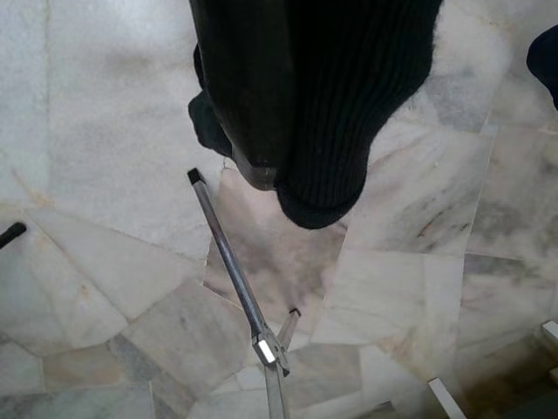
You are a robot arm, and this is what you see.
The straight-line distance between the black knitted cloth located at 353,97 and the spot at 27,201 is 78 centimeters.
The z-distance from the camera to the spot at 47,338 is 81 centimeters.
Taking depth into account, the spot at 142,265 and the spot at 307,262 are 37 centimeters apart.
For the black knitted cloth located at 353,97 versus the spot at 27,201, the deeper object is the spot at 27,201.
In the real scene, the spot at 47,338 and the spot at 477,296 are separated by 112 centimeters, point to point.
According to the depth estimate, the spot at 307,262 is 83 centimeters from the camera.
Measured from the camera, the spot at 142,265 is 77 centimeters away.
